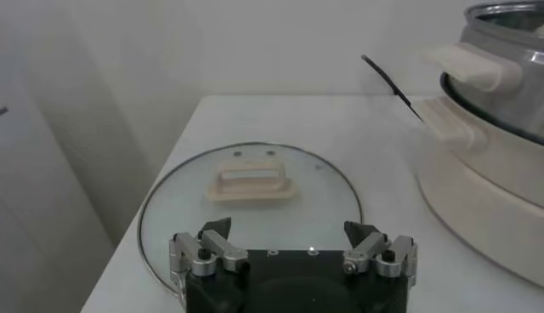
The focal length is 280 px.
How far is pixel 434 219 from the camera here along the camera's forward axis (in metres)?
0.354

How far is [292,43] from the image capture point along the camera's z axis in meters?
0.585

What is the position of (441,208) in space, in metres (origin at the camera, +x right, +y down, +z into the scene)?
(0.206, 0.063, 0.341)

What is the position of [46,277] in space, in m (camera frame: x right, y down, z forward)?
(-0.461, 0.243, 0.561)

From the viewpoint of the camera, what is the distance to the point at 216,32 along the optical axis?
57.0 cm

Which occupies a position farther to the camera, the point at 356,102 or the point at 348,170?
the point at 356,102

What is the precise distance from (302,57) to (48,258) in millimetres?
671

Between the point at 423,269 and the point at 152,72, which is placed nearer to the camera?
the point at 423,269

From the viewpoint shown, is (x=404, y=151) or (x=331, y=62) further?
(x=331, y=62)

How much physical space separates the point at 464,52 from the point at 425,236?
206 millimetres

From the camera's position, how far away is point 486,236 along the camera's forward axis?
291mm

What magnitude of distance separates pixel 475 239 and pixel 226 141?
37.7 centimetres

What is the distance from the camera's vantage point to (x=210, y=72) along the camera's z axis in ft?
2.025

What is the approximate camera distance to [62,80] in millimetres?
618

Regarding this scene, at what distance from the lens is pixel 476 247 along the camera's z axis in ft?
0.995

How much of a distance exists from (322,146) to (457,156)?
215 mm

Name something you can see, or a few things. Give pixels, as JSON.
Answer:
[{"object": "glass lid", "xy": [171, 204]}]

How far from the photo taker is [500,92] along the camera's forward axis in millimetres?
242
